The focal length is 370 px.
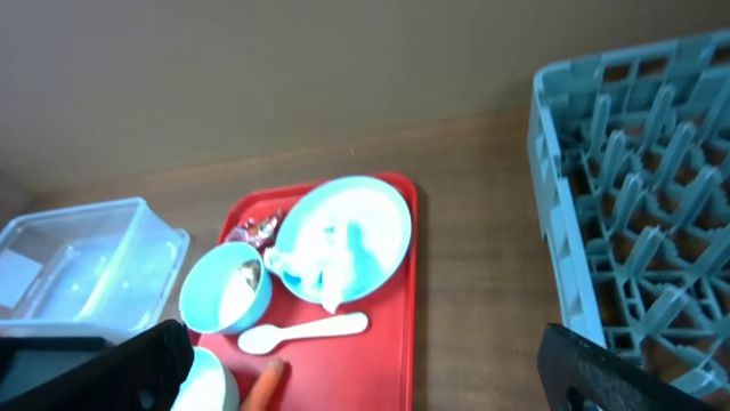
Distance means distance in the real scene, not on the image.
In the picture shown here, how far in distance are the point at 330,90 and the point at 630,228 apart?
0.41 meters

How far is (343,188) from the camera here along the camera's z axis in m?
0.52

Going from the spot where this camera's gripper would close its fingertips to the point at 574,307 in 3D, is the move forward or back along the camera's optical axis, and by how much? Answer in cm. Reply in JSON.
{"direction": "forward", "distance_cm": 20.0}

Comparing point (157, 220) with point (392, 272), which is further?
point (157, 220)

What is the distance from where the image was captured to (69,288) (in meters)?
0.63

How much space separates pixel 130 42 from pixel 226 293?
370 millimetres

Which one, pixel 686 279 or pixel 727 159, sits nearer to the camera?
pixel 686 279

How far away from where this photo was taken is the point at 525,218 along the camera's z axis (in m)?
0.43

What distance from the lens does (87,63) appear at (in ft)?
1.78

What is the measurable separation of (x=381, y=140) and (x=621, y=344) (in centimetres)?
39.4

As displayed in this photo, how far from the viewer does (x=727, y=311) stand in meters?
0.31

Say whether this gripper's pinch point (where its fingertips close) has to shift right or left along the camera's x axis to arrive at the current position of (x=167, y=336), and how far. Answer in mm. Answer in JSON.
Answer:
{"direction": "left", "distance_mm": 45}

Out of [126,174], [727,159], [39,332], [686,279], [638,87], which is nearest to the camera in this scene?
[686,279]

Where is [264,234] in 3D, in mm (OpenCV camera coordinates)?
(-138, 43, 527)

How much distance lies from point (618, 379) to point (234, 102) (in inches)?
23.45

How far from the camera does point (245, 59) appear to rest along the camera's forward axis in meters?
0.51

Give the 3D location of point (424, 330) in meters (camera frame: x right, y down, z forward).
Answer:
(0.067, 0.133, 0.390)

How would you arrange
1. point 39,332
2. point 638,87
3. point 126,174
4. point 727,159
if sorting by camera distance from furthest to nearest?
point 126,174 > point 39,332 > point 638,87 > point 727,159

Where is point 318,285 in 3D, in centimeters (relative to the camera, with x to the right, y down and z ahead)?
(-5.1, 9.8, 44.7)

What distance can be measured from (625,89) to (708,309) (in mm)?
244

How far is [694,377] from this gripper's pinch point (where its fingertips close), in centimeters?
27.1

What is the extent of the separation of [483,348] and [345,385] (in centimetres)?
14.6

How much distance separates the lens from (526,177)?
45.8 cm

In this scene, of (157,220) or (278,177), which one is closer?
(157,220)

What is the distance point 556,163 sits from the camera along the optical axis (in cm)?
34.2

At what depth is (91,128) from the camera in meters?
0.66

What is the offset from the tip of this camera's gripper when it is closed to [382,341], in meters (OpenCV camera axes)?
(0.023, 0.112, 0.301)
